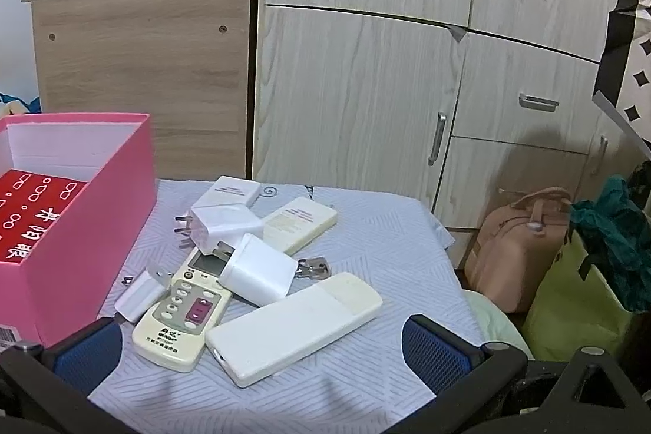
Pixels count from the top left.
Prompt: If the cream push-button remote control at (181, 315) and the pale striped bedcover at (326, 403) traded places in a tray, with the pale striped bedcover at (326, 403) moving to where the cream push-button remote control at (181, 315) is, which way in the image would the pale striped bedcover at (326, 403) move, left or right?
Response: left

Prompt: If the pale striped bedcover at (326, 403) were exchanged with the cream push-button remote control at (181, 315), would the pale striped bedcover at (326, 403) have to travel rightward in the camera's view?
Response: no

